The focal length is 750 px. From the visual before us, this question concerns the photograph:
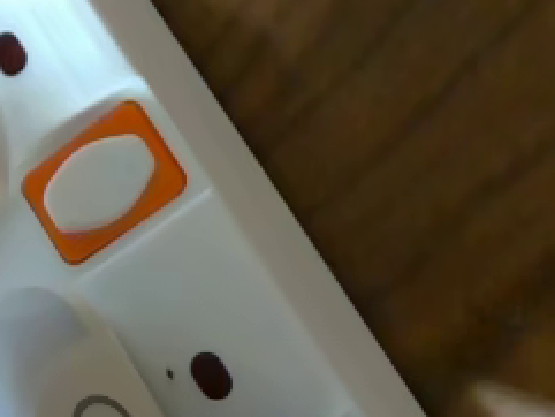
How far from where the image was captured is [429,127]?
0.356ft

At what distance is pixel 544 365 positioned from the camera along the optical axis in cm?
10.6

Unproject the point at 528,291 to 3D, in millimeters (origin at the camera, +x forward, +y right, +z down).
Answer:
(105, 35, 12)

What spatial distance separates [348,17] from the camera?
11.2 centimetres

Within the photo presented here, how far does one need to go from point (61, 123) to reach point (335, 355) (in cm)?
5.2

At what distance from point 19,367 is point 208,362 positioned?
28 millimetres

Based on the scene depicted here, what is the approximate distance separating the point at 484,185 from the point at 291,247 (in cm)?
2.9

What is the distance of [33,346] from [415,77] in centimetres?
6.4

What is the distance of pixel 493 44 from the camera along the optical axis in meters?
0.104

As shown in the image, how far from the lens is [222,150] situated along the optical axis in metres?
0.112

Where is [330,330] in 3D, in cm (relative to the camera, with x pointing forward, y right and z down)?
(10.7, 0.7, 1.7)

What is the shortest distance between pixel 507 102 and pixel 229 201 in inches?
1.59

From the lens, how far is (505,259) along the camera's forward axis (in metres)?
0.106

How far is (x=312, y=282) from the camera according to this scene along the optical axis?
11.0cm

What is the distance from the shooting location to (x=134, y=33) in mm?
113

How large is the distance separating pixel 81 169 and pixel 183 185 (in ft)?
0.050

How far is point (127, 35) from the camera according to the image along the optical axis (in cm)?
11.1

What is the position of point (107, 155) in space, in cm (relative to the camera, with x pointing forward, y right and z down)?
(10.6, -2.4, -0.8)
